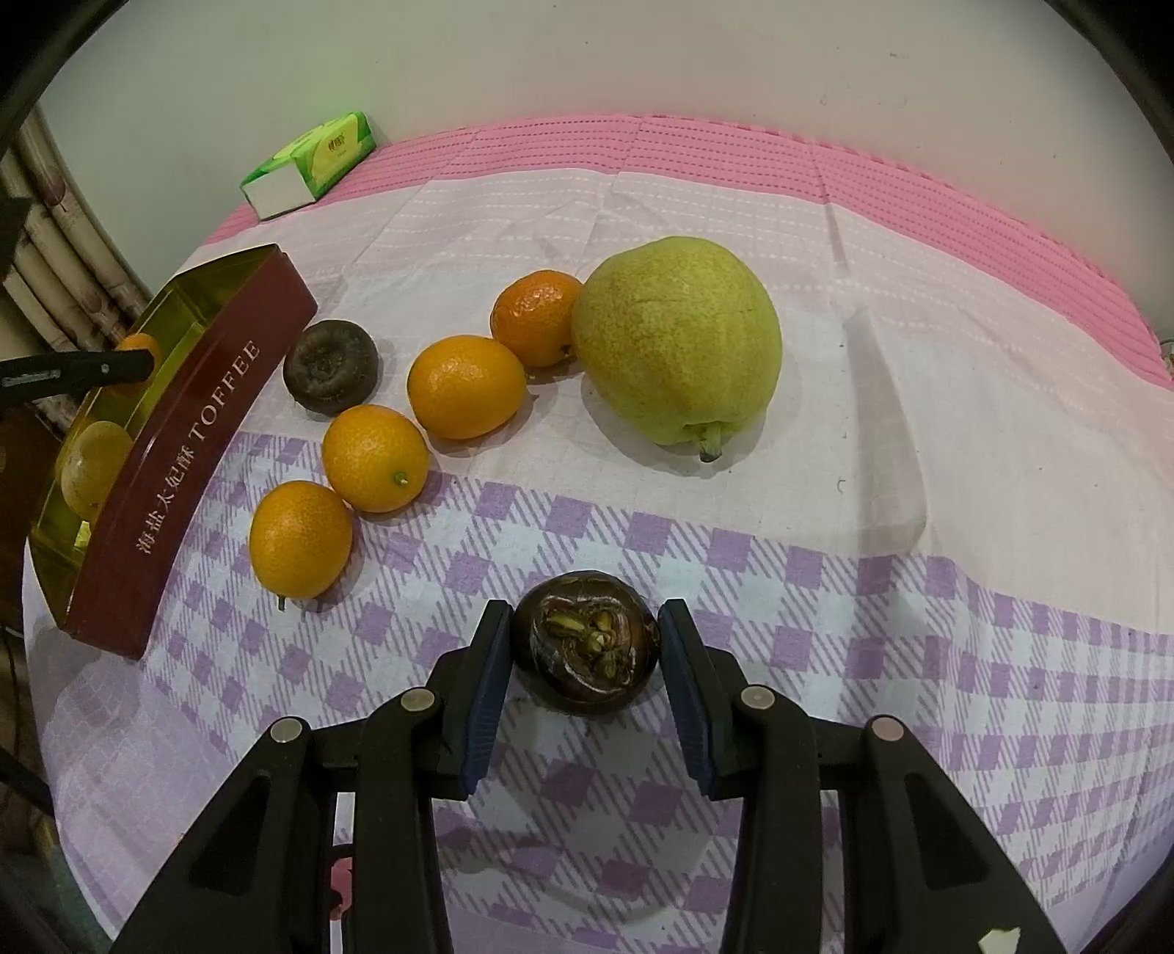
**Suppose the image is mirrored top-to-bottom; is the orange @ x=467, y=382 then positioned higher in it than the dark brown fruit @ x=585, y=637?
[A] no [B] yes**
A

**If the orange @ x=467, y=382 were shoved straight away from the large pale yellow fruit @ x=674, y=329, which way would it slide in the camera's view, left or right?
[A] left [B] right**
A

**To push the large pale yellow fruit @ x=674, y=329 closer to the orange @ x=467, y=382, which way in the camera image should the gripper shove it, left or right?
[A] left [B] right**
A

